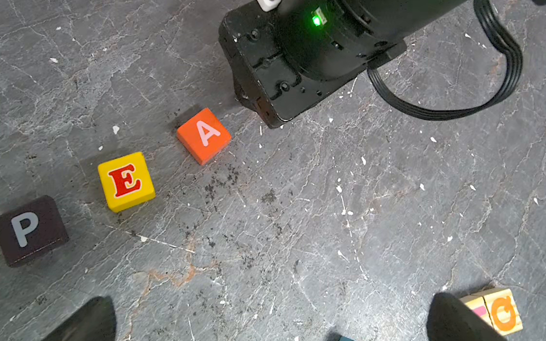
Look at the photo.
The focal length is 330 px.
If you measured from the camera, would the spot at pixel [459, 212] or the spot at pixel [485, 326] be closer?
the spot at pixel [485, 326]
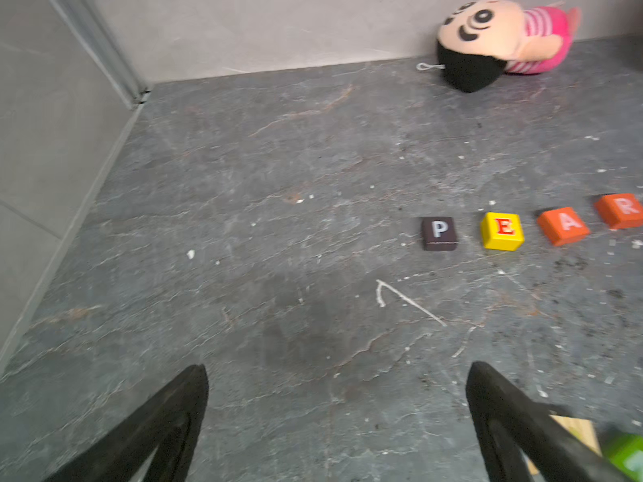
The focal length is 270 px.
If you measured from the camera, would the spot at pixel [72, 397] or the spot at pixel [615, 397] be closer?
the spot at pixel [615, 397]
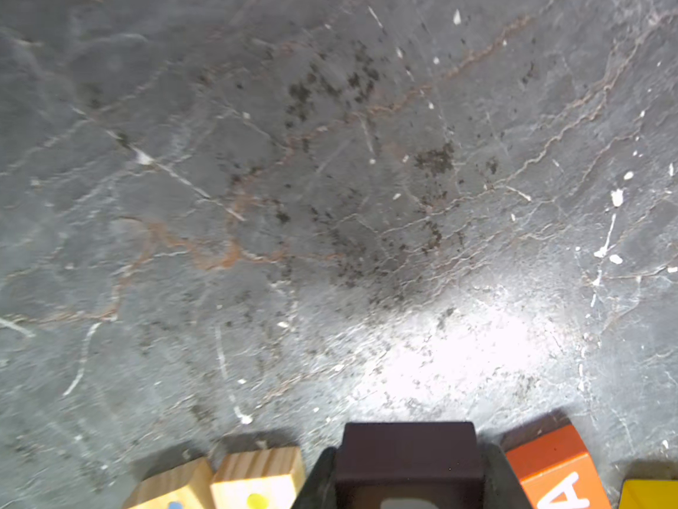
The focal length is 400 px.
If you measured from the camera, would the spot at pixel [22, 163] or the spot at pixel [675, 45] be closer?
the spot at pixel [675, 45]
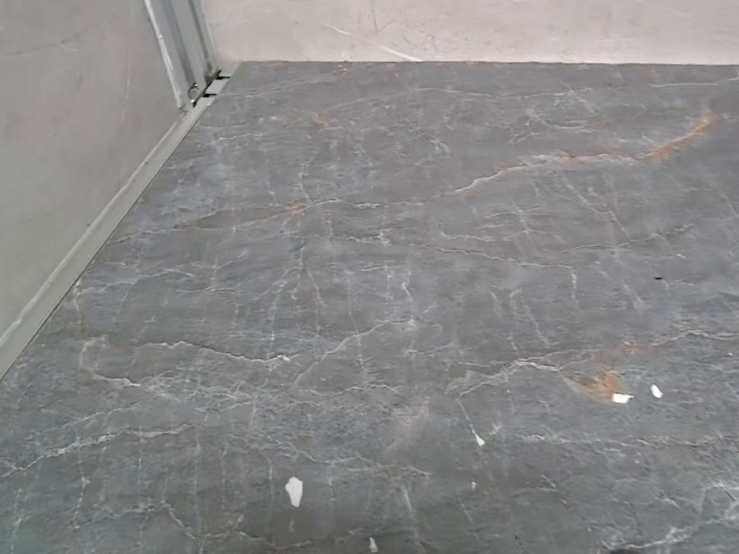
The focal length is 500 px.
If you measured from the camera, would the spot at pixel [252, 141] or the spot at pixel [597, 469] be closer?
the spot at pixel [597, 469]
